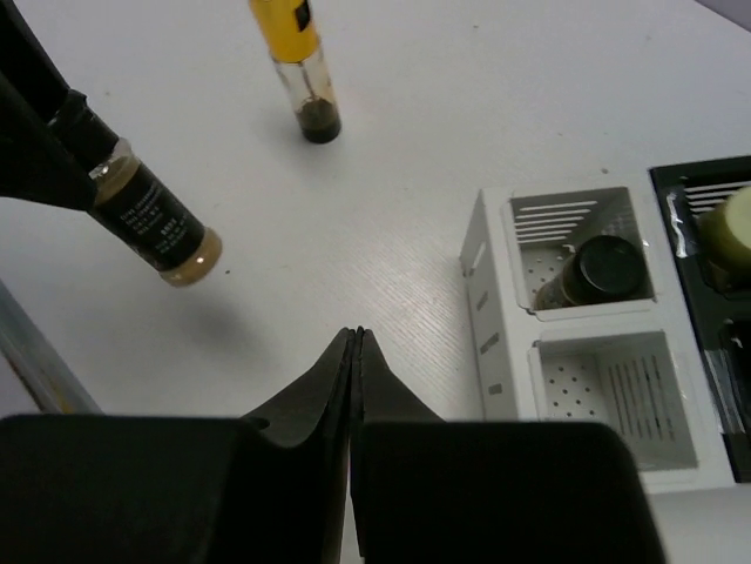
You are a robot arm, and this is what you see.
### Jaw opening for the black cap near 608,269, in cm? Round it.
Approx. 4 centimetres

